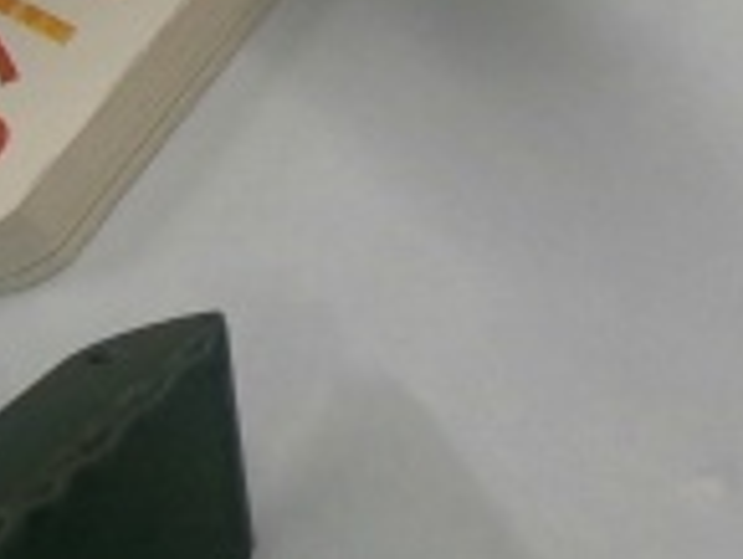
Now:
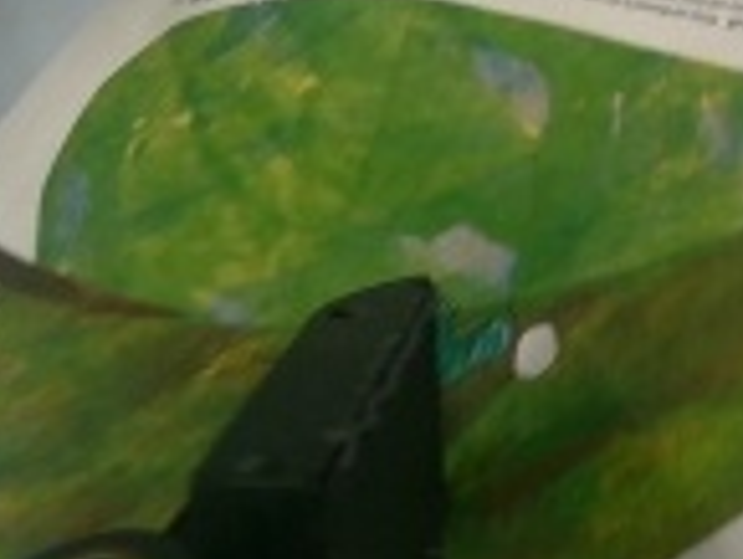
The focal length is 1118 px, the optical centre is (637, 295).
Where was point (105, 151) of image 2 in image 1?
out of view
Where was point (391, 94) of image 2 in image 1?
out of view
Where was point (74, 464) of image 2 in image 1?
out of view
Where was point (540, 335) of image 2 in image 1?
out of view
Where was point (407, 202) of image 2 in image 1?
out of view
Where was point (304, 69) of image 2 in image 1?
out of view
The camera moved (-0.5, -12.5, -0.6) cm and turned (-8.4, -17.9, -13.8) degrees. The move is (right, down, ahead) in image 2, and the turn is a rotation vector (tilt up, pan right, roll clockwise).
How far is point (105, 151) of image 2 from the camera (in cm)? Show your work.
In image 1: out of view, so can't triangulate
Estimated depth ≈ 17.6 cm
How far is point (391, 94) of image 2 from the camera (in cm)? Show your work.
In image 1: out of view, so can't triangulate
Estimated depth ≈ 16.1 cm
